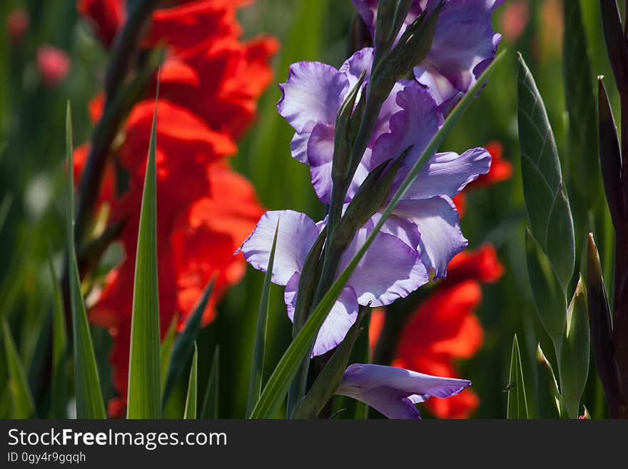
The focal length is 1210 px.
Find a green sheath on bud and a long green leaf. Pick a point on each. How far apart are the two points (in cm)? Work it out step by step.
Green sheath on bud: pixel (575, 352), depth: about 57.6 cm
Long green leaf: pixel (336, 288), depth: about 50.6 cm
Difference in the image plane: about 12.0 cm
Depth difference = 57.6 - 50.6 = 7.0 cm
Straight-line distance = sqrt(difference in the image plane^2 + depth difference^2) = sqrt(12.0^2 + 7.0^2) = 13.9 cm
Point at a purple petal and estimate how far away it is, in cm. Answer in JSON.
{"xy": [394, 387], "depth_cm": 55.7}
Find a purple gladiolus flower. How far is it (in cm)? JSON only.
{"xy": [385, 143], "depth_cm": 55.6}
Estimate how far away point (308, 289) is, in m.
0.532
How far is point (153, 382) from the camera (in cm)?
58.7
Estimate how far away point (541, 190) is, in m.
0.583
